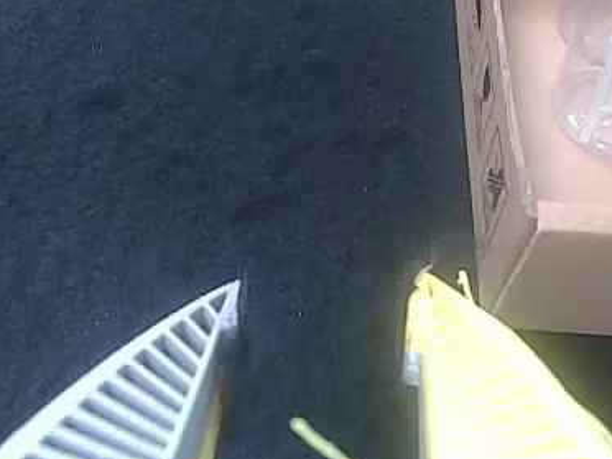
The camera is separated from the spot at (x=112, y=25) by 24.7 cm.
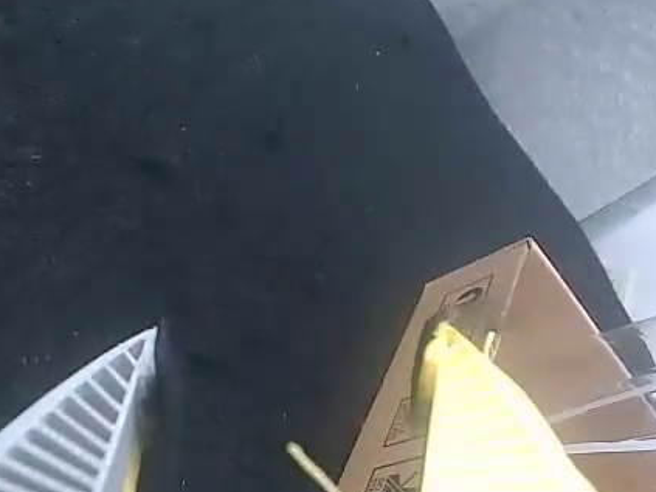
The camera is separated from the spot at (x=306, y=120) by 28.7 cm.
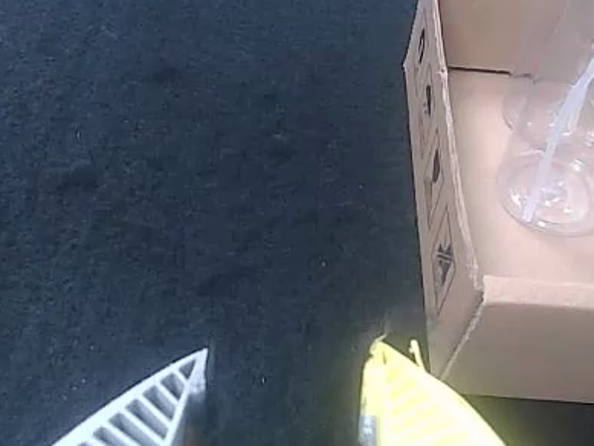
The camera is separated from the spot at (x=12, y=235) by 21.5 cm.
